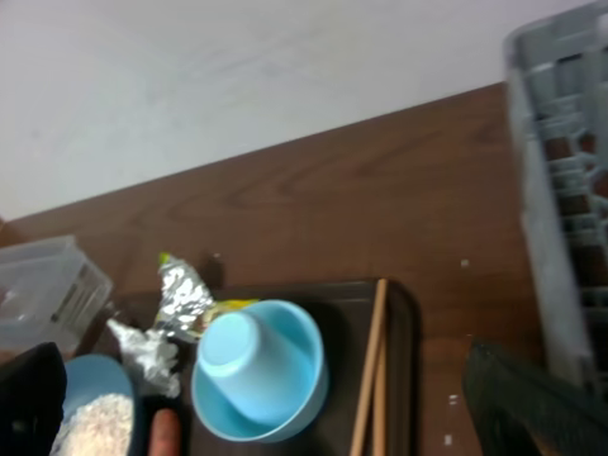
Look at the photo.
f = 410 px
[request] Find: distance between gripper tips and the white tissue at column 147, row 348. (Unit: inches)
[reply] 15.2 inches
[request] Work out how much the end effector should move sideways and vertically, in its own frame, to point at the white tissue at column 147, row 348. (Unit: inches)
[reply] 4.7 inches left, then 9.3 inches down
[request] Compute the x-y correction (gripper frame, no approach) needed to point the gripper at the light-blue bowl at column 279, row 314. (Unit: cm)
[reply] 2.0 centimetres right, then 15.2 centimetres down
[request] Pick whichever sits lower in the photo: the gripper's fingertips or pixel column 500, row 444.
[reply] Pixel column 500, row 444
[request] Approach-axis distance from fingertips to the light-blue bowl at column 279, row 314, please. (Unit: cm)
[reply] 22.9 centimetres
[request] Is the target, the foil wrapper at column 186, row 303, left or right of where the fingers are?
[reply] Left
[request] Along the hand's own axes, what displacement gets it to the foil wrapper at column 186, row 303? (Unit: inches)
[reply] 3.1 inches left, then 7.9 inches down, then 12.4 inches forward
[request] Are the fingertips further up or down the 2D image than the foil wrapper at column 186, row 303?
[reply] Down
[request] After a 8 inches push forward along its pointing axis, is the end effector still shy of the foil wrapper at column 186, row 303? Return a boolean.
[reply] True
